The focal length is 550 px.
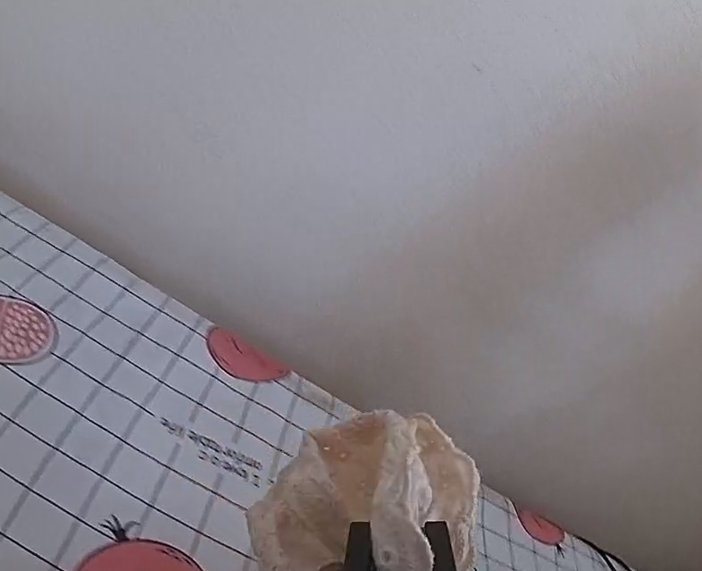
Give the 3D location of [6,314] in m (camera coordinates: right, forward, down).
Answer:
(-0.208, 0.286, 0.007)

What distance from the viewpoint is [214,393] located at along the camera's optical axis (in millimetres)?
341

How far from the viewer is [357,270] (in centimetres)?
43.7

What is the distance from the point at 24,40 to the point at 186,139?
0.622ft

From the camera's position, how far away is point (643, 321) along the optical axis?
1.385ft

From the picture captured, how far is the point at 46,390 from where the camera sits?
0.264m

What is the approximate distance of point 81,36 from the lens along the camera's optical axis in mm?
382

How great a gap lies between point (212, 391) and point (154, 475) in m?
0.084

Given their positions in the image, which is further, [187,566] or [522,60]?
[522,60]

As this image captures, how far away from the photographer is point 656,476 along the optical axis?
1.564 ft

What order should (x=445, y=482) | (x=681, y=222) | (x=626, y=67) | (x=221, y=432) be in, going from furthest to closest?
(x=681, y=222) → (x=626, y=67) → (x=221, y=432) → (x=445, y=482)

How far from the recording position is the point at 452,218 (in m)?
0.413

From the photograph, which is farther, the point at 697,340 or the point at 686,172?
the point at 697,340

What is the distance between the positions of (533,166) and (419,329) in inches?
6.36

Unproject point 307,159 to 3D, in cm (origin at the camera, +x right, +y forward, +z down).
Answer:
(-3.3, 40.8, -9.6)

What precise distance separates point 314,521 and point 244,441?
8.89 inches

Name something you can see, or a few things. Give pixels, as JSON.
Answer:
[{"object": "cream lace scrunchie", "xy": [371, 491]}]

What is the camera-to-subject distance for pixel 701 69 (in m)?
0.340
